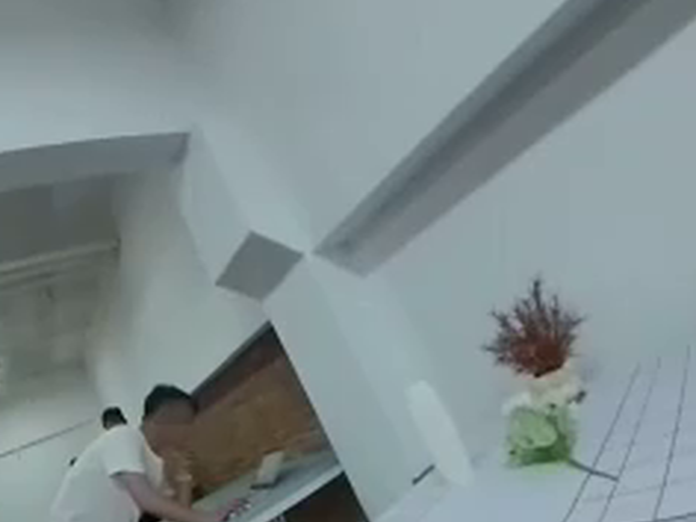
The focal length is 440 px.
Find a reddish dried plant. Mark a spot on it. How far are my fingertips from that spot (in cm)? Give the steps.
Where the fingertips would meet: pixel (288, 516), depth ≈ 10.7 cm
Reddish dried plant: pixel (535, 334), depth ≈ 90.0 cm
Ahead = object depth - fingertip depth = 90.0 - 10.7 = 79.3 cm
Right of the fingertips ≈ 48.0 cm
Down from the fingertips ≈ 0.6 cm
Straight-line distance = √(ahead² + right² + down²) = √(79.3² + 48.0² + 0.6²) = 92.7 cm
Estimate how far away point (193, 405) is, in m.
1.907
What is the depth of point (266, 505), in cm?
163.7
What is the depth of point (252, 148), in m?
1.638
